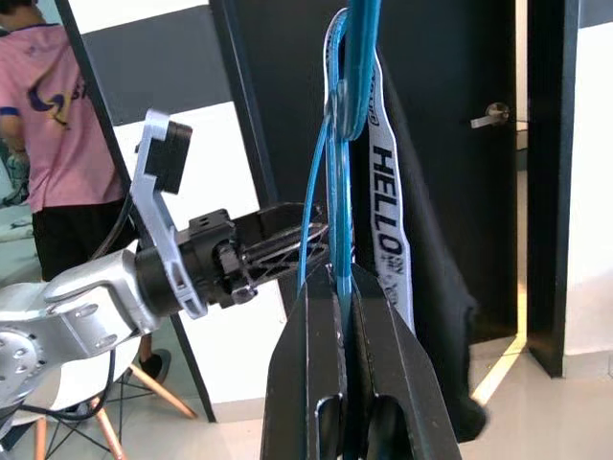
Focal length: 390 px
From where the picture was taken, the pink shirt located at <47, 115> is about 109.6 centimetres away.
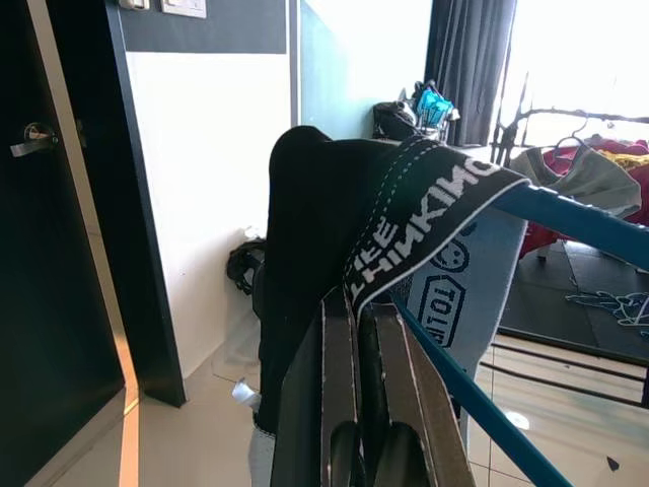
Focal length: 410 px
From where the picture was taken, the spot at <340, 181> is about 12.4 centimetres away.
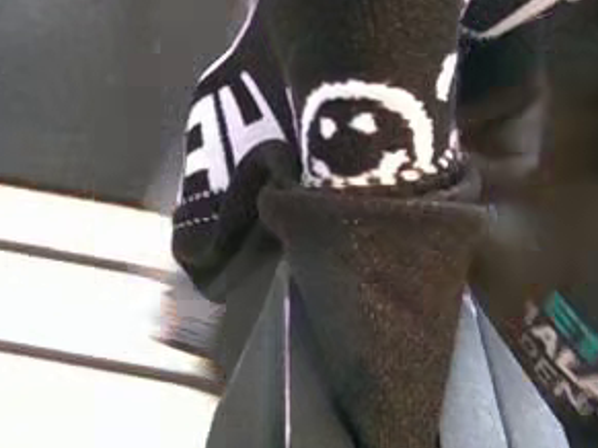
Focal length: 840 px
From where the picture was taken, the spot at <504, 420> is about 7.7 centimetres away.
